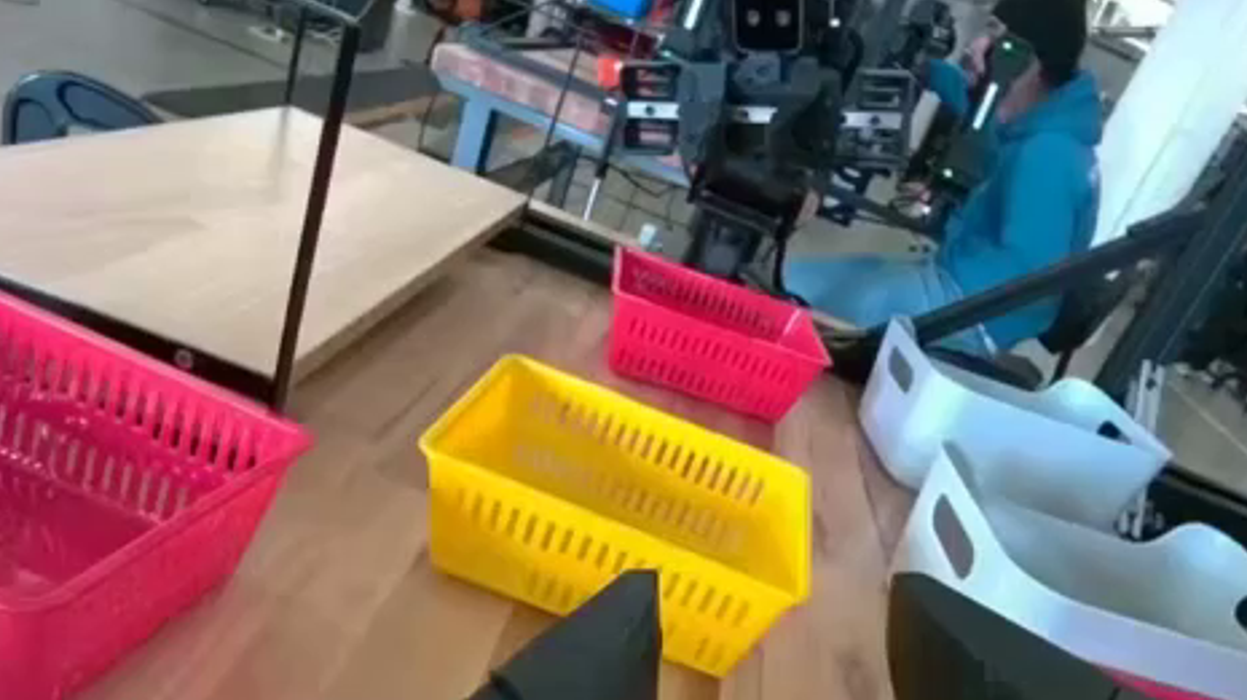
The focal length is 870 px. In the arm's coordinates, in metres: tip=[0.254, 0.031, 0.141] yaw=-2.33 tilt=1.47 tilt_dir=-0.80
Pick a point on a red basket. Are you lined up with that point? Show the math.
Red basket: at (65, 478)
Spot straight below the gripper: below the picture
Offset right in the picture ≈ -0.197 m
Offset up in the picture ≈ 0.180 m
Picture right, in the arm's axes = (cos(yaw), sin(yaw)) = (cos(-2.33), sin(-2.33)) = (-0.688, -0.725)
Picture up, in the arm's axes = (-sin(yaw), cos(yaw)) = (0.725, -0.688)
Move = offset right × picture right + offset up × picture up = -0.197 × (-0.688, -0.725) + 0.180 × (0.725, -0.688) = (0.266, 0.019) m
Goal = tip + move = (0.254, 0.031) + (0.266, 0.019) = (0.520, 0.050) m
Length of the move = √(0.266² + 0.019²) = 0.267 m
Lined up (within 0.02 m)? 0.267 ≥ 0.02, so no
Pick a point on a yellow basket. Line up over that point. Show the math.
Yellow basket: at (701, 492)
Spot straight below the gripper: below the picture
Offset right in the picture ≈ 0.034 m
Offset up in the picture ≈ 0.280 m
Picture right, in the arm's axes = (cos(yaw), sin(yaw)) = (cos(-2.33), sin(-2.33)) = (-0.688, -0.725)
Picture up, in the arm's axes = (-sin(yaw), cos(yaw)) = (0.725, -0.688)
Move = offset right × picture right + offset up × picture up = 0.034 × (-0.688, -0.725) + 0.280 × (0.725, -0.688) = (0.180, -0.217) m
Goal = tip + move = (0.254, 0.031) + (0.180, -0.217) = (0.434, -0.186) m
Length of the move = √(0.180² + (-0.217)²) = 0.282 m
Lined up already (within 0.02 m)? 0.282 ≥ 0.02, so no
